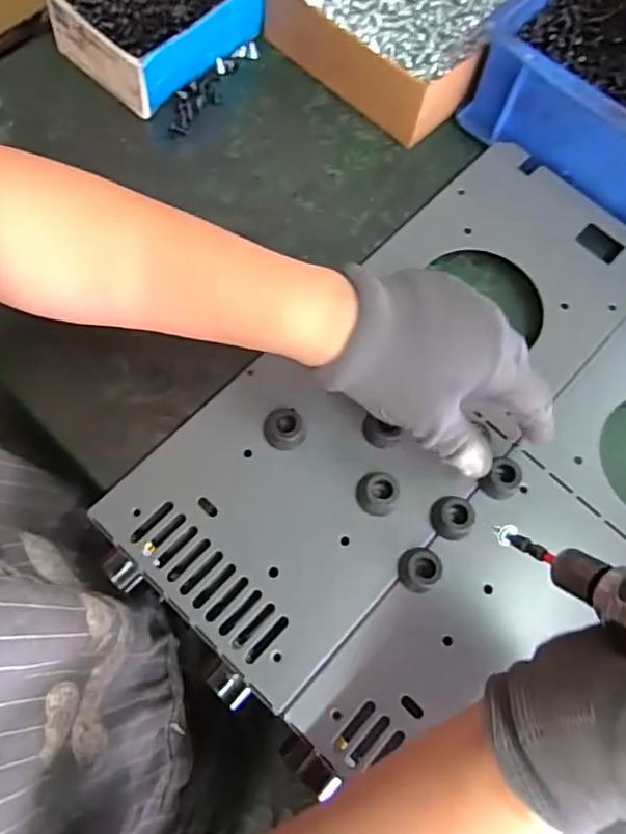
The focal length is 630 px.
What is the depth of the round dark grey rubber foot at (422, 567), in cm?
34.4
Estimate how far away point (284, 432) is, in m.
0.360
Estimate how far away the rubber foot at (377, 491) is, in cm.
35.7
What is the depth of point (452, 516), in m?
0.348
